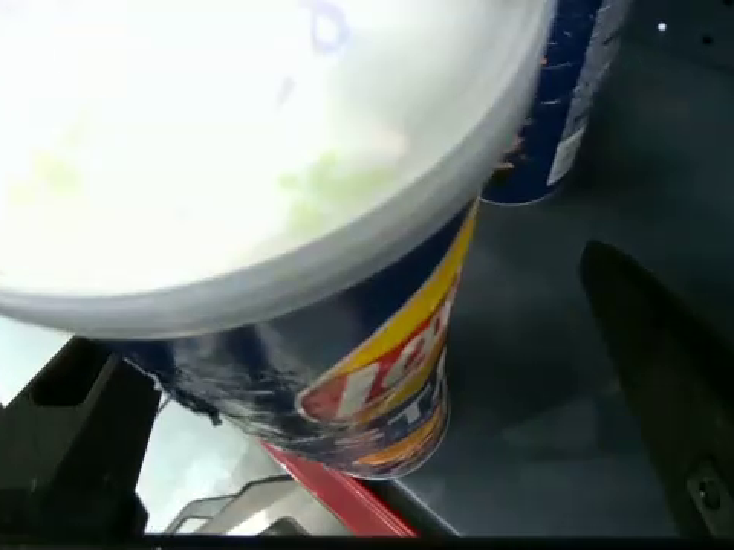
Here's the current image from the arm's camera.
Report the depth value at point [676, 420].
[a] 14.9 centimetres
[b] 8.8 centimetres
b
Report the depth value at point [722, 217].
[a] 13.0 centimetres
[b] 3.3 centimetres
[c] 25.8 centimetres
[d] 6.6 centimetres
c
Report the depth value at point [684, 72].
[a] 29.5 centimetres
[b] 15.6 centimetres
a
Report the depth value at point [545, 144].
[a] 22.7 centimetres
[b] 11.7 centimetres
a
Report the depth value at point [12, 446].
[a] 3.3 centimetres
[b] 6.8 centimetres
b
Report the depth value at point [410, 489].
[a] 12.2 centimetres
[b] 6.7 centimetres
[c] 3.7 centimetres
[d] 22.1 centimetres
d
